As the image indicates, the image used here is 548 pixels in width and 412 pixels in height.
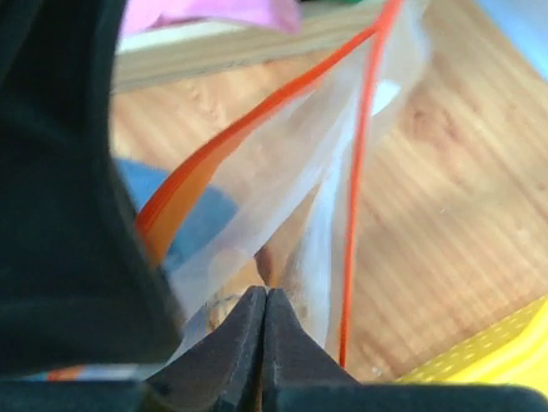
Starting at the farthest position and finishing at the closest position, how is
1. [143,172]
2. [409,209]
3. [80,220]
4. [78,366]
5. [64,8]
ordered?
1. [409,209]
2. [143,172]
3. [78,366]
4. [80,220]
5. [64,8]

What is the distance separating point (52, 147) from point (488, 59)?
53.8 centimetres

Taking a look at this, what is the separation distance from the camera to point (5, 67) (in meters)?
0.07

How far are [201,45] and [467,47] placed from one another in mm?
289

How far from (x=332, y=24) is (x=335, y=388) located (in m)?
0.48

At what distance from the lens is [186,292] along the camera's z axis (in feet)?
0.49

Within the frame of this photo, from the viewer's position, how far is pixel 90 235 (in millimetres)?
104

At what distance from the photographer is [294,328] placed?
10.7 cm

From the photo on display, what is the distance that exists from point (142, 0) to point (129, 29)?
0.04 metres

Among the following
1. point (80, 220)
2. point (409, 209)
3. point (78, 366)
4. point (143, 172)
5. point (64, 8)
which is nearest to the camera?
point (64, 8)

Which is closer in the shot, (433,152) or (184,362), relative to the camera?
(184,362)

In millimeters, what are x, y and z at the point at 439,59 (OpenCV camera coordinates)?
(174, -153, 516)

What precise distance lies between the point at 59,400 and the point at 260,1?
0.43 meters

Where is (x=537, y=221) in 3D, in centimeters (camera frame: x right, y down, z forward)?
(25.9, 1.5, 47.0)

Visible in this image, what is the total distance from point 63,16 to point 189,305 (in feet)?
0.32

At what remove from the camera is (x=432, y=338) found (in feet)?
1.37

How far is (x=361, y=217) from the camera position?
44.6 centimetres

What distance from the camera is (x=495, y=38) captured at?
538mm

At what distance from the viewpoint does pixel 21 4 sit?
0.06m

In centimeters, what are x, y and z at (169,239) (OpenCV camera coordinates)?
(-2.7, 0.9, 12.8)

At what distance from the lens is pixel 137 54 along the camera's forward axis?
1.363 feet

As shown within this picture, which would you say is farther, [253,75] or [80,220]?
[253,75]
